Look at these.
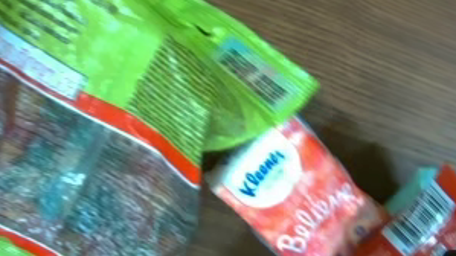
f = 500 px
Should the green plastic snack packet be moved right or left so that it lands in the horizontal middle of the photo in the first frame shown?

Right.

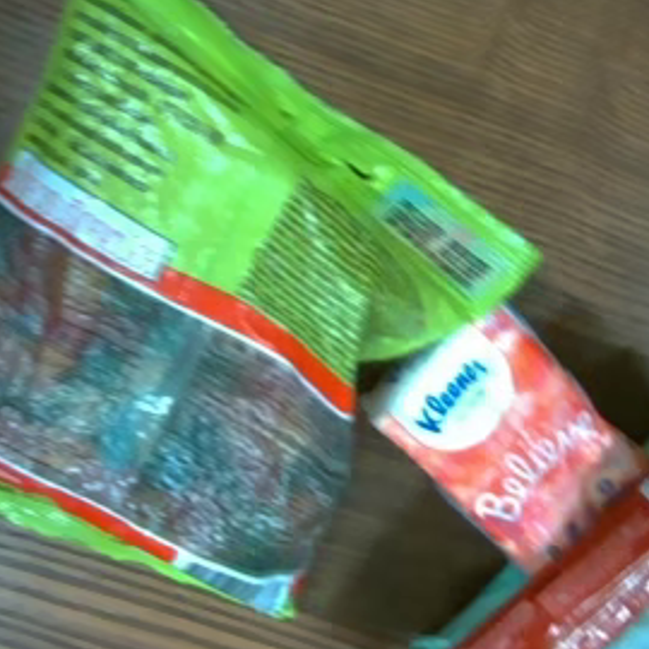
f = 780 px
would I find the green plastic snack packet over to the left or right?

Left.

